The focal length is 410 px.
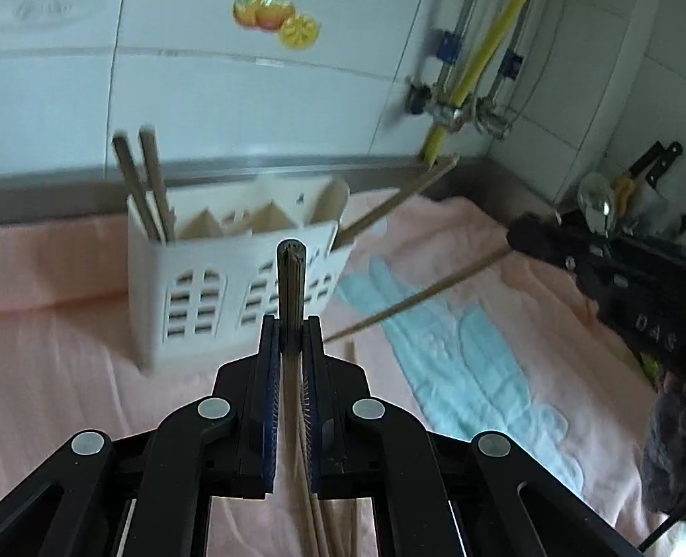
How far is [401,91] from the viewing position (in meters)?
0.481

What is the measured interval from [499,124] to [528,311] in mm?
275

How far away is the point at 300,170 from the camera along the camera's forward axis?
0.438 metres

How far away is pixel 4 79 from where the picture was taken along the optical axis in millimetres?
202

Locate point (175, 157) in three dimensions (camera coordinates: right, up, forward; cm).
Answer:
(-16.0, 11.5, 35.6)

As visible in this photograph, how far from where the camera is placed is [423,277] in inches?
21.82

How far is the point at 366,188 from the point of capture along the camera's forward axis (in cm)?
52.2

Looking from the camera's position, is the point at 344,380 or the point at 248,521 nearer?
the point at 344,380

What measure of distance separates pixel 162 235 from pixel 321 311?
0.207 meters

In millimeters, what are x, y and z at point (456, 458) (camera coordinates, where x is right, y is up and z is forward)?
(24, -38, 77)

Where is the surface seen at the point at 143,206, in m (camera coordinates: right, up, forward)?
(-0.105, 0.037, 0.195)

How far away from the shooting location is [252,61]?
0.334 meters

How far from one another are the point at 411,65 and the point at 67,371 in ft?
1.649

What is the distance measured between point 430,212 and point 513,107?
281 millimetres

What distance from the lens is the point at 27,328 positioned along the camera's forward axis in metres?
0.278

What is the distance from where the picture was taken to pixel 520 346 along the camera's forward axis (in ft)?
1.637

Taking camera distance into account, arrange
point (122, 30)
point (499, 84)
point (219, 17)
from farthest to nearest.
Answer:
point (499, 84)
point (219, 17)
point (122, 30)

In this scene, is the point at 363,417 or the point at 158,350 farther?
the point at 158,350

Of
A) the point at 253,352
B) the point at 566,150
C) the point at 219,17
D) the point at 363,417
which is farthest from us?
the point at 566,150

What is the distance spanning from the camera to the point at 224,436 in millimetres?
78

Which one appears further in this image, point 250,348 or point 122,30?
point 250,348

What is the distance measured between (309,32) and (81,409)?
398 mm
